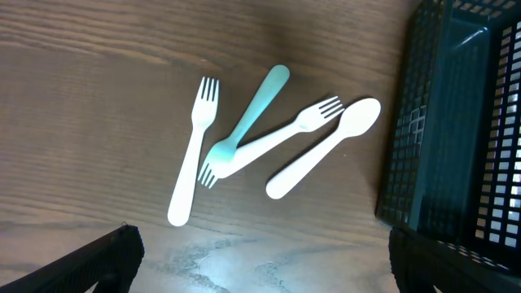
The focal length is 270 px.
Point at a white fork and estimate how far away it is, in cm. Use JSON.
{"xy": [194, 155], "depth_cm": 28.9}
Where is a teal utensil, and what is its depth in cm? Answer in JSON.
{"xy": [259, 102], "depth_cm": 29.8}
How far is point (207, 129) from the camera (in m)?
0.295
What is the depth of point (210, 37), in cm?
30.5
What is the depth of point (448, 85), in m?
0.310
